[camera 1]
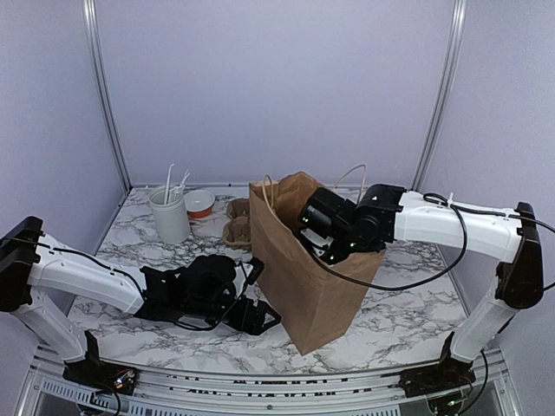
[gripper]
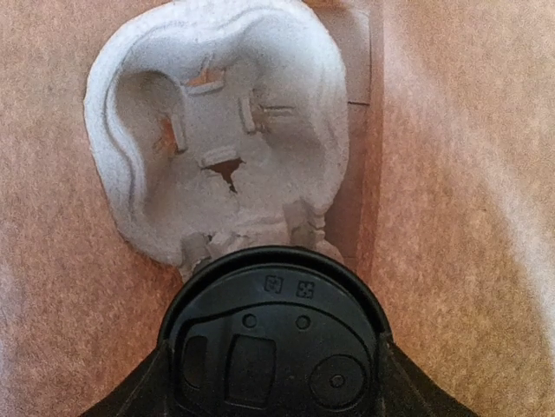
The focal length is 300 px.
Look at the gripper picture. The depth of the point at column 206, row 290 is 3.2 in.
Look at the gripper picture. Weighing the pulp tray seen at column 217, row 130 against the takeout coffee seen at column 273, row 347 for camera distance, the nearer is the takeout coffee.
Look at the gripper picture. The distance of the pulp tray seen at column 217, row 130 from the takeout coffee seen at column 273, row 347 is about 3.3 in.
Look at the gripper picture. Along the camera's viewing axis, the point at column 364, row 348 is 2.8 in out.
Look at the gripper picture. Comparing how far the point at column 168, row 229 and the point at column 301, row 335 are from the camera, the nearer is the point at column 301, row 335.
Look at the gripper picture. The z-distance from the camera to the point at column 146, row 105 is 3.9 in.
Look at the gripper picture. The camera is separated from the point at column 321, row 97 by 4.0 in.
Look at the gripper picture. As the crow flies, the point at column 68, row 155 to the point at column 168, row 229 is 1.9 in.
